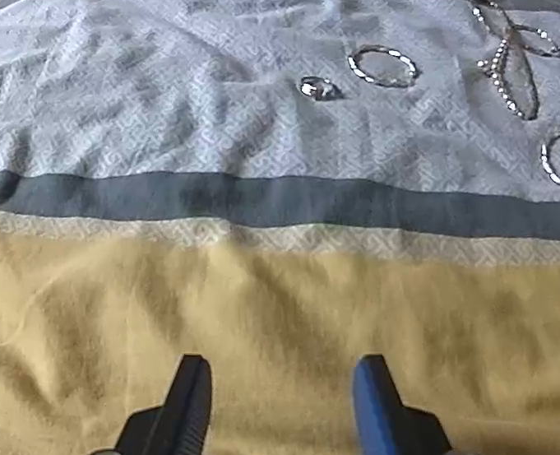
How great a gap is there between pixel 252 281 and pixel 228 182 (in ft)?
0.168

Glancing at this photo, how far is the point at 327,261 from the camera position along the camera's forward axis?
0.197m

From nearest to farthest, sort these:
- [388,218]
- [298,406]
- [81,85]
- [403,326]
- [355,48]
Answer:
1. [298,406]
2. [403,326]
3. [388,218]
4. [81,85]
5. [355,48]

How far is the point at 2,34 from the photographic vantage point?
29.6cm

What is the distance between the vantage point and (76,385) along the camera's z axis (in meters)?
0.164

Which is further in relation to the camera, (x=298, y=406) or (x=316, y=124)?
(x=316, y=124)

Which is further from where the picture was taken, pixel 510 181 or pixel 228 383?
pixel 510 181

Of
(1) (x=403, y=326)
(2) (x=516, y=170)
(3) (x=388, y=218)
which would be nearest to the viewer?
(1) (x=403, y=326)

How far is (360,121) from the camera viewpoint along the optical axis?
0.804ft

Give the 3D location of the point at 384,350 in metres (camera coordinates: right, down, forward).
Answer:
(0.037, 0.044, 0.174)

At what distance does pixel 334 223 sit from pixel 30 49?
22.5 cm

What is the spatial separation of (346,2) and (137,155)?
18.0 centimetres

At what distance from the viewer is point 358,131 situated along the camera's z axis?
0.789 feet

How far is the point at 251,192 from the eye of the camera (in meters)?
0.216

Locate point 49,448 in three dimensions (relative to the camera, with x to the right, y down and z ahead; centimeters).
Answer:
(-7.9, 7.5, 14.8)

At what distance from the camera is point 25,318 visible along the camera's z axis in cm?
17.8

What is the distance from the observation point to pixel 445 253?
20.2 centimetres

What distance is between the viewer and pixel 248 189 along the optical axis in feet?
0.710

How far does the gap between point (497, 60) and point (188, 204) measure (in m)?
0.210

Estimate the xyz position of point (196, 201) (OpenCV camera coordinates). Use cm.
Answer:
(-3.6, -1.1, 21.3)

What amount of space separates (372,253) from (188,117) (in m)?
0.112

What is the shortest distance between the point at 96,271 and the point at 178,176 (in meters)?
0.057

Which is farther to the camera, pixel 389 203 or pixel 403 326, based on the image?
pixel 389 203
